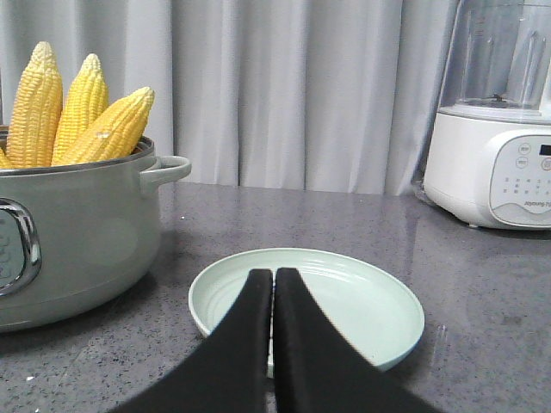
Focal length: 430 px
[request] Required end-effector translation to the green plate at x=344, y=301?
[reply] 67 millimetres to the right / 170 millimetres down / 237 millimetres forward.
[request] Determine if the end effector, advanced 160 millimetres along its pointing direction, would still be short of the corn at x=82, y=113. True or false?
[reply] True.
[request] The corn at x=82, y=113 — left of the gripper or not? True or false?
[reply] True.
